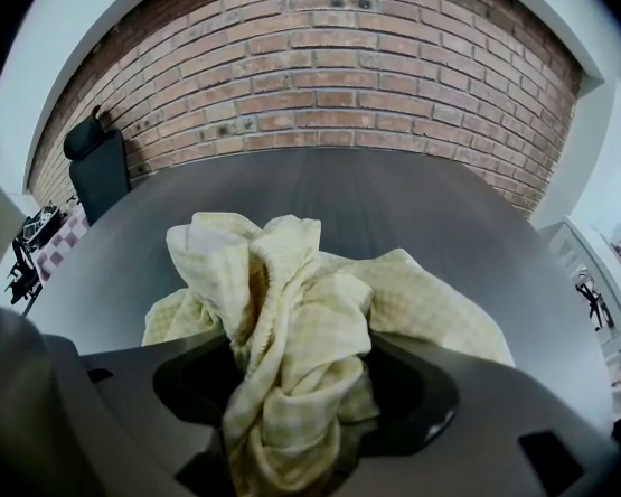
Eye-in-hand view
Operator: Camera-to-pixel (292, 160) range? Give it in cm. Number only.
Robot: 40.1
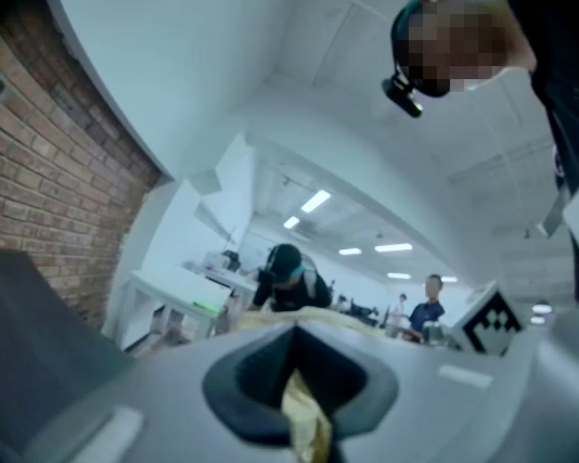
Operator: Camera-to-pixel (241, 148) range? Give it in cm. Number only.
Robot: 134.0
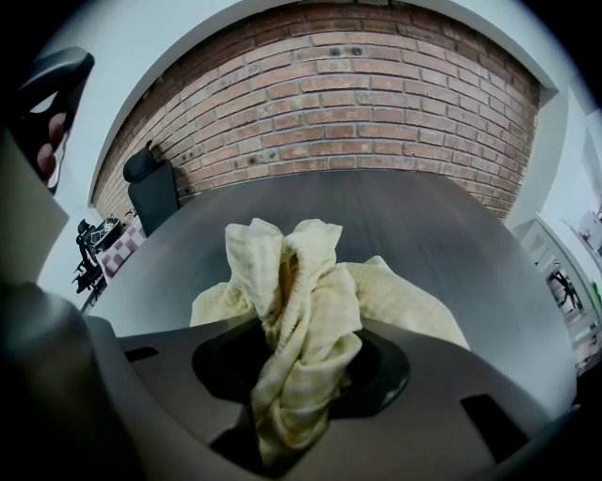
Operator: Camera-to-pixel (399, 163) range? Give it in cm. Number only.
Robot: 43.8
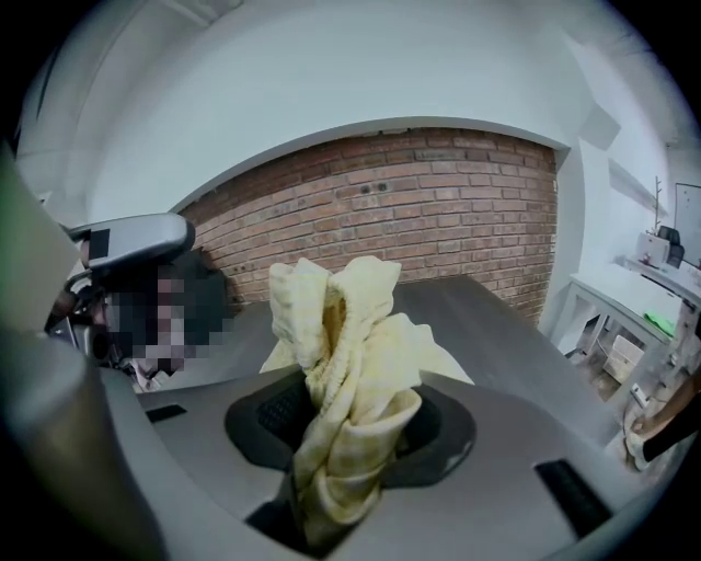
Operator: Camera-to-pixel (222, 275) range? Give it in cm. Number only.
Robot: 75.2
